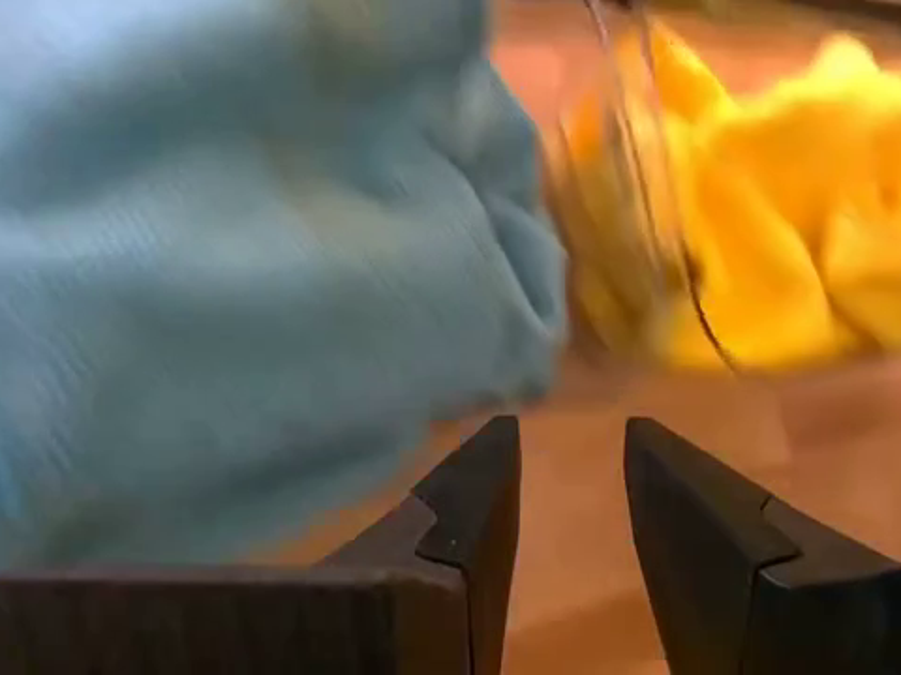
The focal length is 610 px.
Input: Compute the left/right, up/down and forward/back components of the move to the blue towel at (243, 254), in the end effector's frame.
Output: left 0.080 m; up 0.025 m; forward 0.052 m
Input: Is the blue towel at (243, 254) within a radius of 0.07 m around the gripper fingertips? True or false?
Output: false
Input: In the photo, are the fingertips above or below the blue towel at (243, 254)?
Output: below
